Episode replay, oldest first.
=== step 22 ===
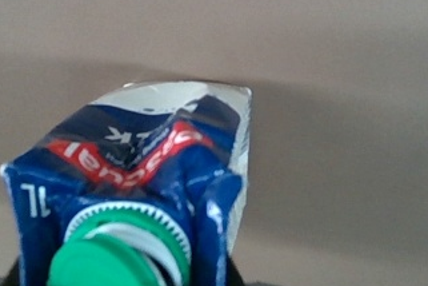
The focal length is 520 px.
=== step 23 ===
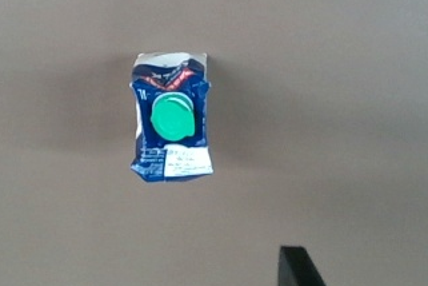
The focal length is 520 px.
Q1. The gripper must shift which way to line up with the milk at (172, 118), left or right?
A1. Right.

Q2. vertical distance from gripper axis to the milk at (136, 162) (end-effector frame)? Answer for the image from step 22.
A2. Up 40 mm.

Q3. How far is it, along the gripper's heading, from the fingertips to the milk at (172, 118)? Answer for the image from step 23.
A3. 227 mm.

